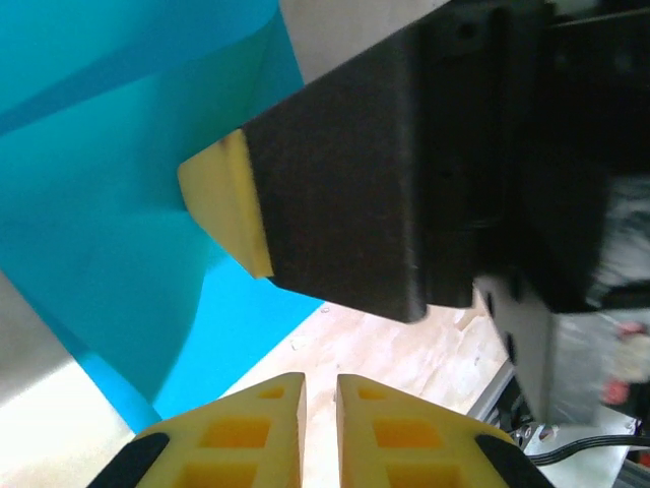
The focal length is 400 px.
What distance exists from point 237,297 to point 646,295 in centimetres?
10.5

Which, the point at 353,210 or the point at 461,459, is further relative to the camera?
the point at 353,210

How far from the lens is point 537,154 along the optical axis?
0.219 ft

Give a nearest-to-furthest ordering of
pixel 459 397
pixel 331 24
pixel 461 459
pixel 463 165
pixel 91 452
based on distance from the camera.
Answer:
pixel 461 459 < pixel 463 165 < pixel 91 452 < pixel 331 24 < pixel 459 397

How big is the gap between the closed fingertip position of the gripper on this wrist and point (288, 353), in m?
0.058

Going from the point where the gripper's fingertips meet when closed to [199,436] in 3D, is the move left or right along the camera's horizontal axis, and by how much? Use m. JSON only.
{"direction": "left", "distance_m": 0.020}

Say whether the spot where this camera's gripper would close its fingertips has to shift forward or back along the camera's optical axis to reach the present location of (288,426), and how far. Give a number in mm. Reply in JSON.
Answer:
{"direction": "back", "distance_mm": 26}

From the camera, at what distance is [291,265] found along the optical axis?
0.088m

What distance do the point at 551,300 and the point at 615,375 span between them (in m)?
0.018

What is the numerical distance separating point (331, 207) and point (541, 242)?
0.038m

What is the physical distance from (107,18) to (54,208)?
0.046 metres

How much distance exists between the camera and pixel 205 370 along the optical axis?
12.7 cm

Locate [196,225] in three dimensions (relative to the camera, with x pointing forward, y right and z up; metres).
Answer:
(0.117, -0.036, 0.007)

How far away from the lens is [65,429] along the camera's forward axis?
0.104 meters

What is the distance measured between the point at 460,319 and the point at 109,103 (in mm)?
205

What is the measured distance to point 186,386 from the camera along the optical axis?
12.4cm

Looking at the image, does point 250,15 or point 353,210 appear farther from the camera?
point 250,15

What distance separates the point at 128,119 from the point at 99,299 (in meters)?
0.047

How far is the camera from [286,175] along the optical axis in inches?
3.11

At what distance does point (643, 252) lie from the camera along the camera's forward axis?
0.170ft

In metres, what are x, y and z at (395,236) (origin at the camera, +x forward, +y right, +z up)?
(0.079, 0.015, 0.002)

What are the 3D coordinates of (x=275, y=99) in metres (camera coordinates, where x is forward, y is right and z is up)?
(0.126, -0.013, 0.047)

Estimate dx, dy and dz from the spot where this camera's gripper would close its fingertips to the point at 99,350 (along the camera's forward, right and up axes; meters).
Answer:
(0.012, -0.059, 0.007)

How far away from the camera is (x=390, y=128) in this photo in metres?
0.071

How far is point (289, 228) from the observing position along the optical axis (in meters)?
0.084

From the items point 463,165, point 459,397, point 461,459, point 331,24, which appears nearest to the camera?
point 461,459

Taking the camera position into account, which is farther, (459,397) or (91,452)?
(459,397)
